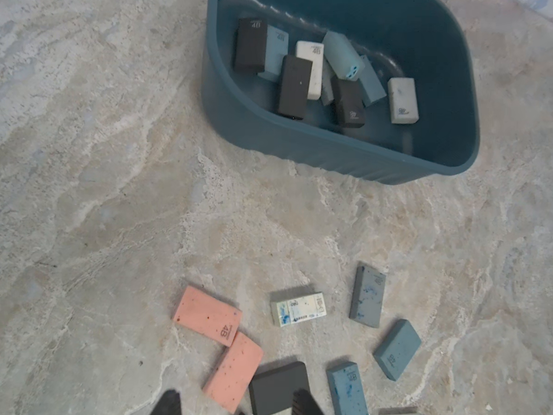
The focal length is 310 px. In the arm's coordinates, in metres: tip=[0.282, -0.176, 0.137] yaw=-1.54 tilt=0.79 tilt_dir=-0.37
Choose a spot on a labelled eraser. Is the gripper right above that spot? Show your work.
Labelled eraser: pixel (397, 350)
Going straight down, the gripper lands at: (171, 351)
Offset right in the image ~ 0.188 m
Offset up in the image ~ -0.008 m
Image right, in the arm's axes = (cos(yaw), sin(yaw)) = (cos(-1.54), sin(-1.54)) = (0.031, -1.000)
Image up, in the arm's axes = (-sin(yaw), cos(yaw)) = (1.000, 0.031)
Move = offset right * image right + offset up * image up = 0.188 * (0.031, -1.000) + (-0.008) * (1.000, 0.031) = (-0.002, -0.188) m
Goal = tip + move = (0.282, -0.176) + (-0.002, -0.188) = (0.280, -0.364) m
Distance to move = sqrt((-0.002)**2 + (-0.188)**2) = 0.188 m
Lined up (within 0.02 m)? 0.188 >= 0.02, so no
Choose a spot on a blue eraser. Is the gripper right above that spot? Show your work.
Blue eraser: pixel (344, 379)
Going straight down, the gripper lands at: (171, 351)
Offset right in the image ~ 0.132 m
Offset up in the image ~ -0.024 m
Image right, in the arm's axes = (cos(yaw), sin(yaw)) = (cos(-1.54), sin(-1.54)) = (0.031, -1.000)
Image up, in the arm's axes = (-sin(yaw), cos(yaw)) = (1.000, 0.031)
Move = offset right * image right + offset up * image up = 0.132 * (0.031, -1.000) + (-0.024) * (1.000, 0.031) = (-0.020, -0.133) m
Goal = tip + move = (0.282, -0.176) + (-0.020, -0.133) = (0.262, -0.309) m
Distance to move = sqrt((-0.020)**2 + (-0.133)**2) = 0.134 m
Lined up (within 0.02 m)? 0.134 >= 0.02, so no
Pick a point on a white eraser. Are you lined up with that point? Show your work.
White eraser: pixel (403, 96)
Going straight down, the gripper lands at: (171, 351)
Offset right in the image ~ 0.222 m
Offset up in the image ~ 0.222 m
Image right, in the arm's axes = (cos(yaw), sin(yaw)) = (cos(-1.54), sin(-1.54)) = (0.031, -1.000)
Image up, in the arm's axes = (-sin(yaw), cos(yaw)) = (1.000, 0.031)
Move = offset right * image right + offset up * image up = 0.222 * (0.031, -1.000) + 0.222 * (1.000, 0.031) = (0.229, -0.215) m
Goal = tip + move = (0.282, -0.176) + (0.229, -0.215) = (0.511, -0.391) m
Distance to move = sqrt(0.229**2 + (-0.215)**2) = 0.314 m
Lined up (within 0.02 m)? 0.314 >= 0.02, so no
